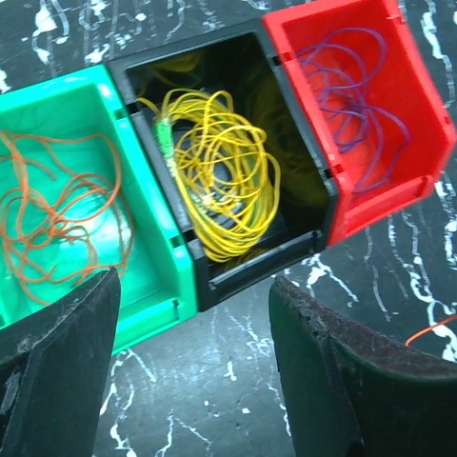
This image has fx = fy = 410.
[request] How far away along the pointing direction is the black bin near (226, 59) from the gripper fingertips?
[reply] About 8.8 inches
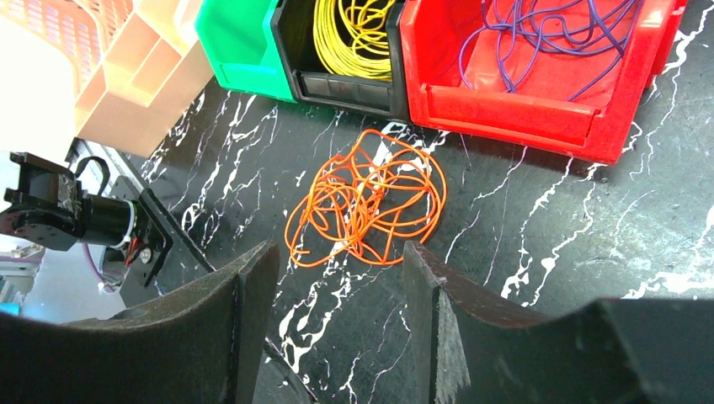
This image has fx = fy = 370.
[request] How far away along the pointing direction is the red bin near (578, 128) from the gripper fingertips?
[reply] About 2.4 inches
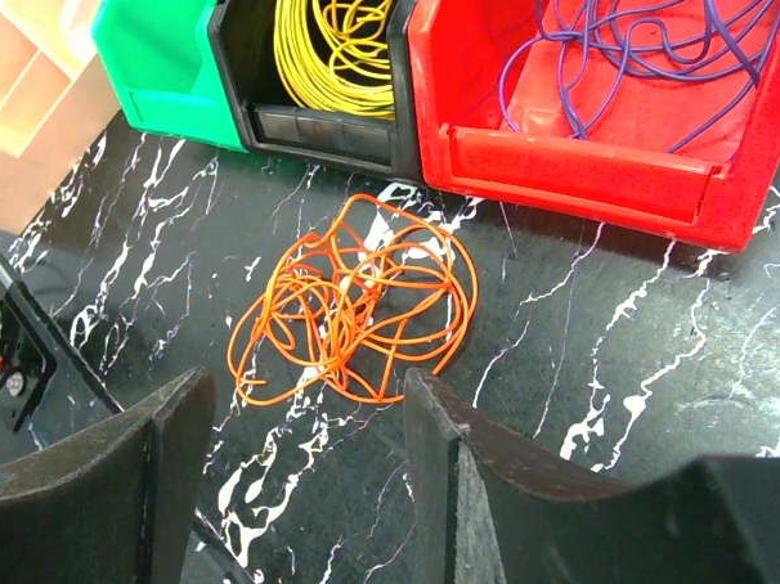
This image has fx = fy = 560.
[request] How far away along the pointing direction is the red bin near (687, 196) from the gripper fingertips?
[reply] About 2.3 inches
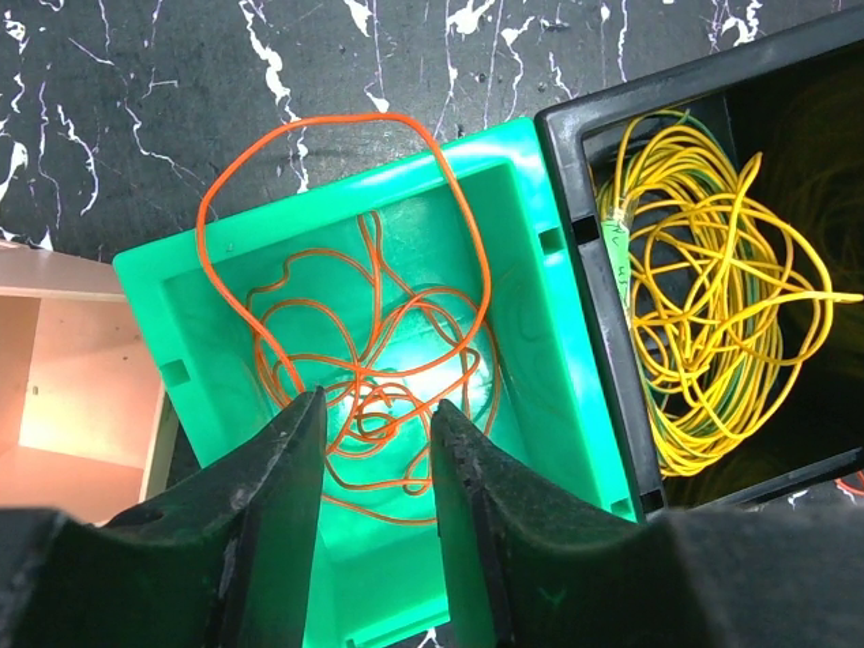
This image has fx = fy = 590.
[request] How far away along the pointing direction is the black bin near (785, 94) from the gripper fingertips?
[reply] About 4.7 inches
